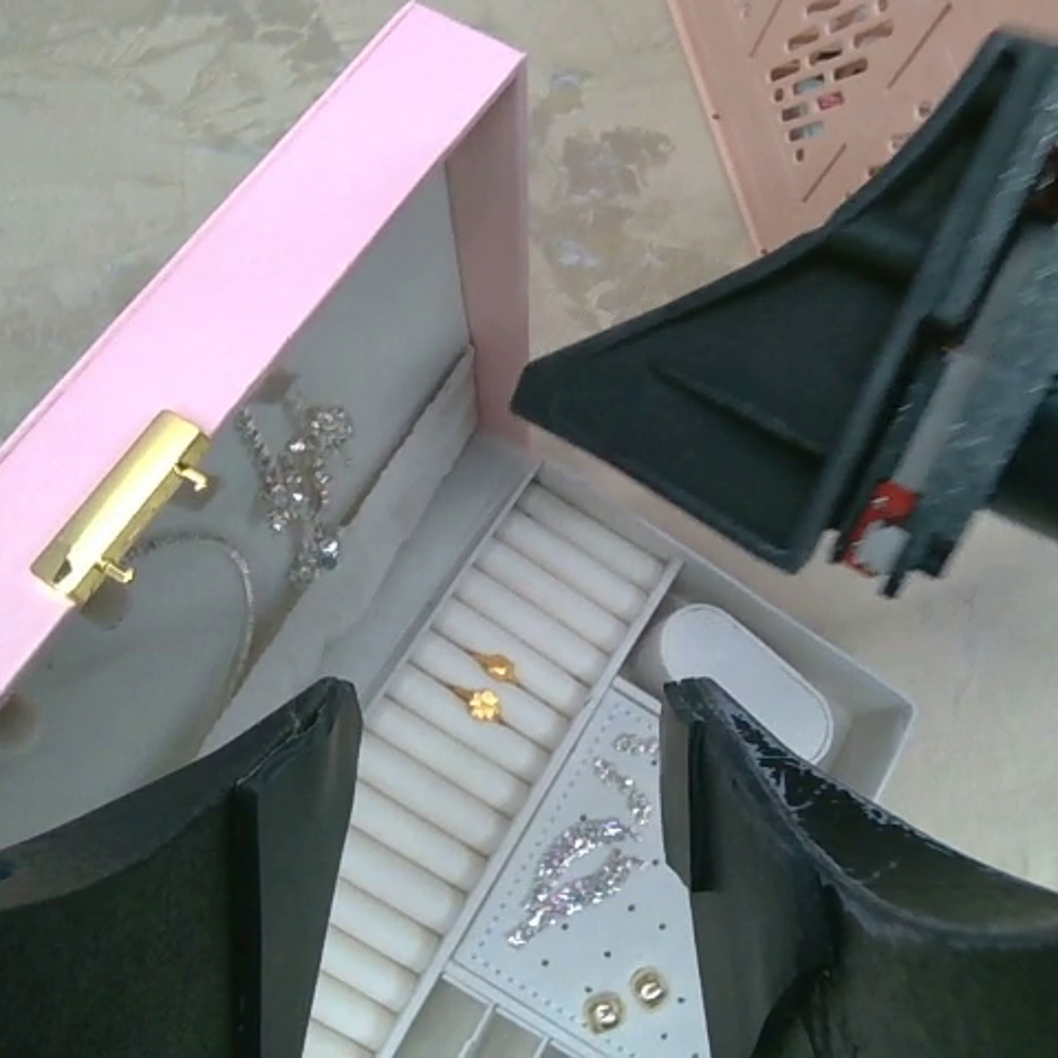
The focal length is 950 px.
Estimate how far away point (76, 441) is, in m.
0.151
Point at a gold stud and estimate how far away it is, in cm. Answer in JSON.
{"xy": [483, 704], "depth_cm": 32.3}
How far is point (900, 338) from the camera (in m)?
0.166
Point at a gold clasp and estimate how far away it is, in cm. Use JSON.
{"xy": [80, 560], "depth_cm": 14.6}
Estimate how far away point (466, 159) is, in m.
0.209
